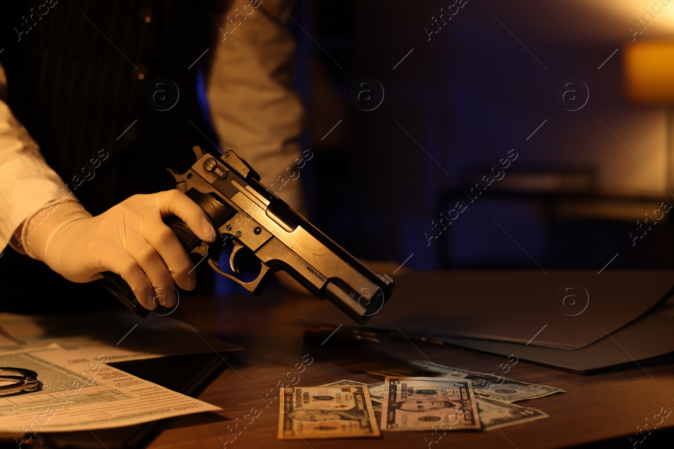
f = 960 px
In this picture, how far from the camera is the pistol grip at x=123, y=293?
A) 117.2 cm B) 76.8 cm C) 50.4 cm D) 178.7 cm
B)
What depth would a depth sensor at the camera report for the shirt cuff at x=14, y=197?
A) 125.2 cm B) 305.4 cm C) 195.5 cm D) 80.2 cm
D)
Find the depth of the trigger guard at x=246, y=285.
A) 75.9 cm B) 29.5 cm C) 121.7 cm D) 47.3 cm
A)
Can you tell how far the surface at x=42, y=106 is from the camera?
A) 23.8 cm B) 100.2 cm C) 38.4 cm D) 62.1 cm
B)
